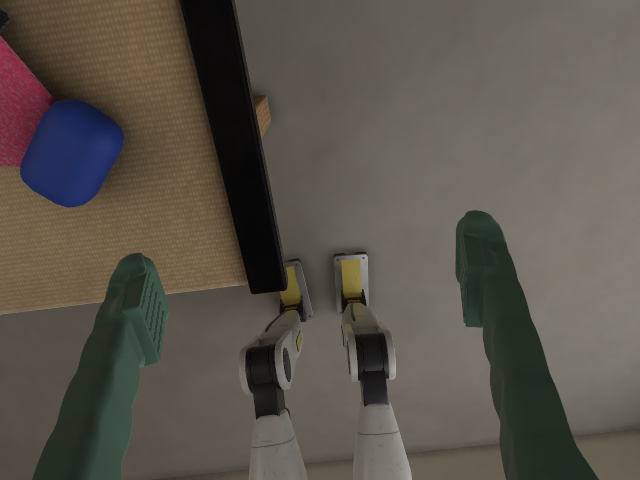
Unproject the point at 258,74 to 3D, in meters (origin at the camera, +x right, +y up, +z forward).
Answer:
(-0.157, 0.421, 1.036)

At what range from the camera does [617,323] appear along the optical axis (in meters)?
1.406

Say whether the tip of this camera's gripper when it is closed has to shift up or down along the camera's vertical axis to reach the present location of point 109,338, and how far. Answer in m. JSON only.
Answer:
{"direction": "down", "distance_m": 0.020}

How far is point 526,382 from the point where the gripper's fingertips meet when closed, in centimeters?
10.3

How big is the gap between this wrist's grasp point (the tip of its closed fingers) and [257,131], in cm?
21.7

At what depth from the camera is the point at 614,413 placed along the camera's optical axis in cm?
159.9

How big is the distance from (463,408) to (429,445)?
0.234 metres

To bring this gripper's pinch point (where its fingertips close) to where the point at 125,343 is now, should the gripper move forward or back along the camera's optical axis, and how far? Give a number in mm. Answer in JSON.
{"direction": "back", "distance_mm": 48}

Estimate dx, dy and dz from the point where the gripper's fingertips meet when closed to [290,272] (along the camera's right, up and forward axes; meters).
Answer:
(-0.086, -0.090, 1.083)

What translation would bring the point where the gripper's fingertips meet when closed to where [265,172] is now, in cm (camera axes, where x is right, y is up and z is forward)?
(-4.5, 7.3, 19.9)

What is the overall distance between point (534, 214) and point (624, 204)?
0.265 m

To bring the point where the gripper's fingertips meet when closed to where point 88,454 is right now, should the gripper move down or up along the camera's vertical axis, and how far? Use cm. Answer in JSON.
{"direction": "down", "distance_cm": 3.6}

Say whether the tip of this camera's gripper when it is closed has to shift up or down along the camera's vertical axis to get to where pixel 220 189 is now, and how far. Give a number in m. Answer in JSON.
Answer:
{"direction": "up", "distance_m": 0.060}

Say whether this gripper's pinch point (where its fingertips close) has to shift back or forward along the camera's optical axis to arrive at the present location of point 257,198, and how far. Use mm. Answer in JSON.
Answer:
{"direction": "forward", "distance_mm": 205}

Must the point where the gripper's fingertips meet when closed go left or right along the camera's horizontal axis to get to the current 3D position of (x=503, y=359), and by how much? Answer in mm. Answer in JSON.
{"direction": "right", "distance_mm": 50}

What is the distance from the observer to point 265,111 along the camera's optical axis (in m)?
0.990

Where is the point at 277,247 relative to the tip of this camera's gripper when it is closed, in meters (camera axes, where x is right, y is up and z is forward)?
(-0.037, 0.003, 0.228)

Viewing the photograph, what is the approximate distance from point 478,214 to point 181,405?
5.339 feet

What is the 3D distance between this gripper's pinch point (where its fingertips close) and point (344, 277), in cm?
109.2

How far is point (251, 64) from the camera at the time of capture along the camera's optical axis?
1026 mm
